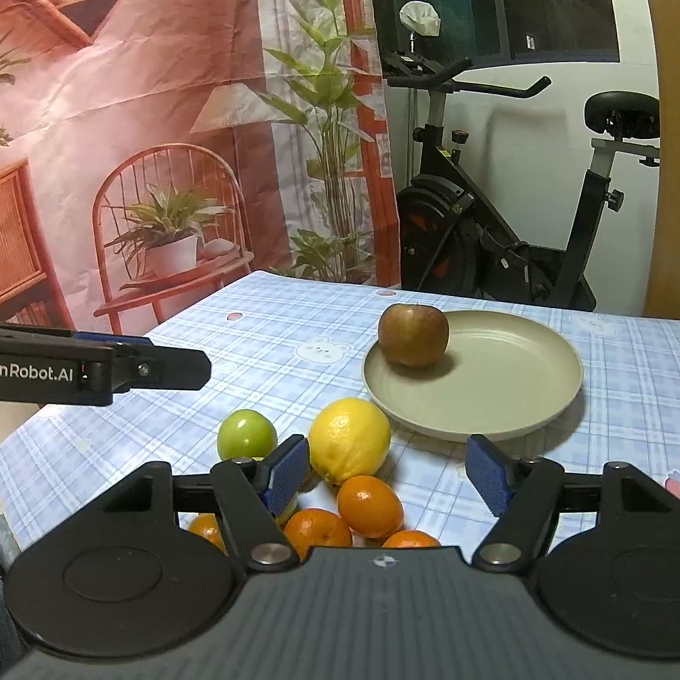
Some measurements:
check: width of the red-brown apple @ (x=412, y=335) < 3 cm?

no

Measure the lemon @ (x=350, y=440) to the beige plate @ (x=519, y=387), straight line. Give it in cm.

16.1 cm

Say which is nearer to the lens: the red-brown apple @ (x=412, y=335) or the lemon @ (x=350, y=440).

the lemon

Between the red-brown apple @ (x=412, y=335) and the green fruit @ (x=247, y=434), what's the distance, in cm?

15.9 cm

